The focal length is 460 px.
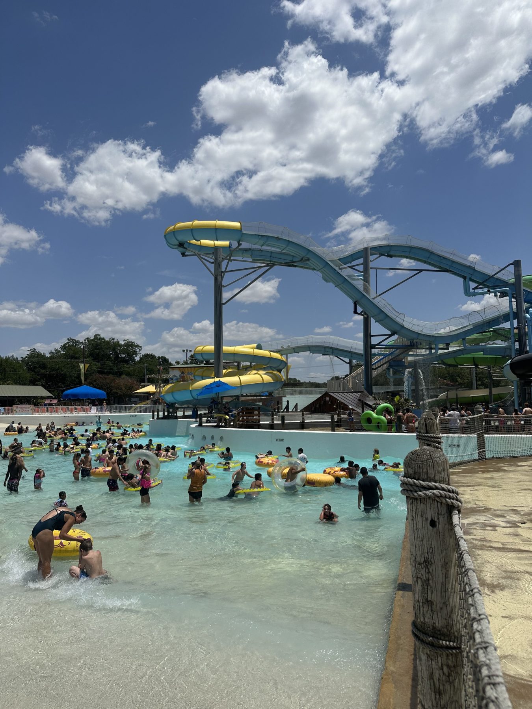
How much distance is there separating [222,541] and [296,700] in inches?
190

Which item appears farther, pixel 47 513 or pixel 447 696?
pixel 47 513

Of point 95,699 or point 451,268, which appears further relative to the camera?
point 451,268

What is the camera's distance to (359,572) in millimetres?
6523

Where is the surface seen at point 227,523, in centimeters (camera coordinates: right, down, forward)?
(-82, 356, 965)

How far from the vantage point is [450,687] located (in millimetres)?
2254

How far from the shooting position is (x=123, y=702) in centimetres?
383

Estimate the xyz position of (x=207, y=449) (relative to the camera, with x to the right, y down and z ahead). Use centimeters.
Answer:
(-249, 407, 1962)

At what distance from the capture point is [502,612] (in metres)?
3.97

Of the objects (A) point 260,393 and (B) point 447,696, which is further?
(A) point 260,393

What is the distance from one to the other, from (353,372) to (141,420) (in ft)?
55.0

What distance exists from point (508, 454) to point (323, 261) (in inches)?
589

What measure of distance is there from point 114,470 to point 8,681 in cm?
924

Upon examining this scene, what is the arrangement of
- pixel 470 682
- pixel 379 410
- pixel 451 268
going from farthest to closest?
1. pixel 451 268
2. pixel 379 410
3. pixel 470 682

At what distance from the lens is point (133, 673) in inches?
166

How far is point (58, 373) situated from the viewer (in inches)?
2576

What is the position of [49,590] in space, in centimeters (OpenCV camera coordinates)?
(-296, 322, 627)

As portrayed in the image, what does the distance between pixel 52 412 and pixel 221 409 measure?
1932 cm

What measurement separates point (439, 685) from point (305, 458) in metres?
12.8

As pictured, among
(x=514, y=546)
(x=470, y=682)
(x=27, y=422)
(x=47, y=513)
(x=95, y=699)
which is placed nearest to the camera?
(x=470, y=682)

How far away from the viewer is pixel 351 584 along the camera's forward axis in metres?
6.08

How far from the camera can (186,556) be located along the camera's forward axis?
7.59 m

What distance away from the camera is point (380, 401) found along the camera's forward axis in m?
24.5
